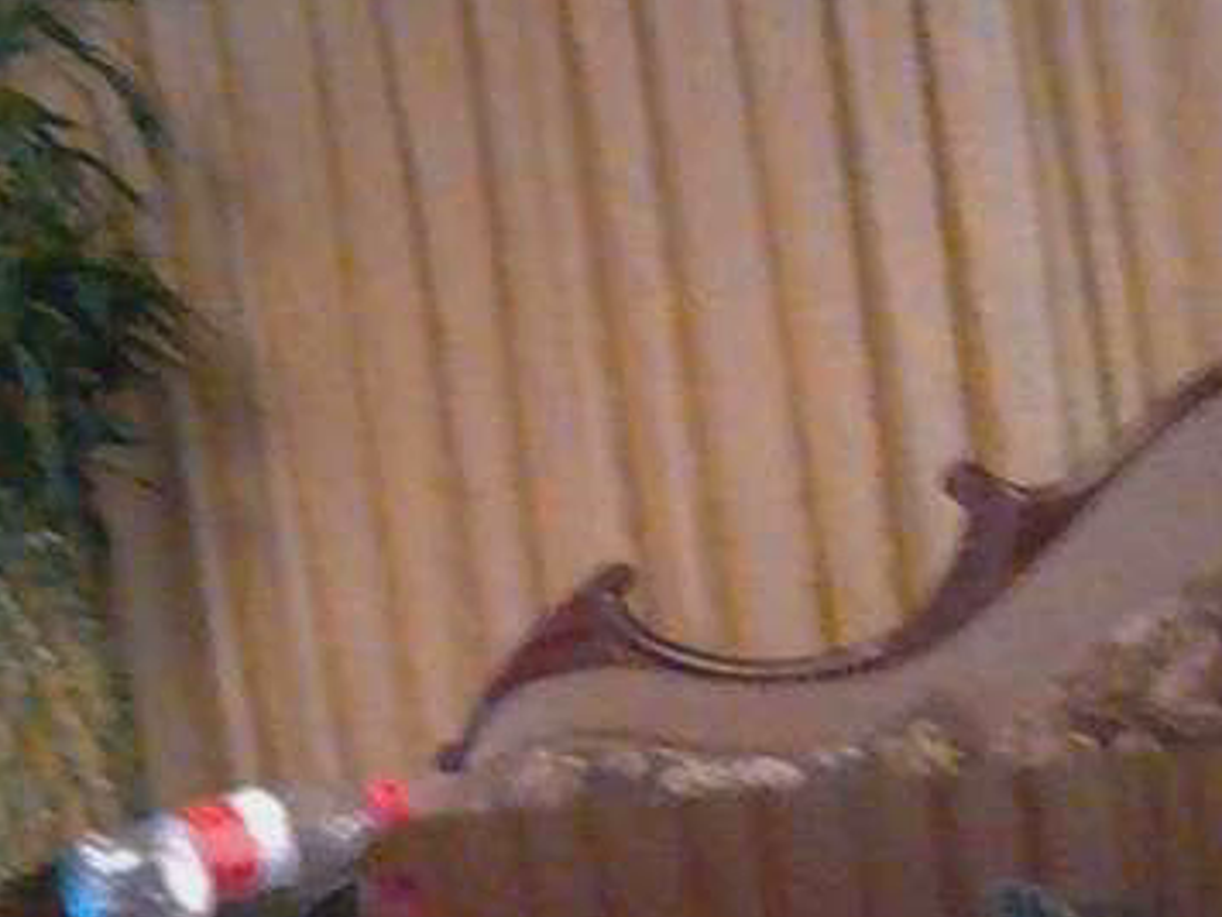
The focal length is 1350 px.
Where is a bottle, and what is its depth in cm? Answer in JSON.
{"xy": [142, 887], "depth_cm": 74.9}
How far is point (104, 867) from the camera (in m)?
0.74
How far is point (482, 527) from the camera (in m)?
2.77
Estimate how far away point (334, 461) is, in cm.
283.5
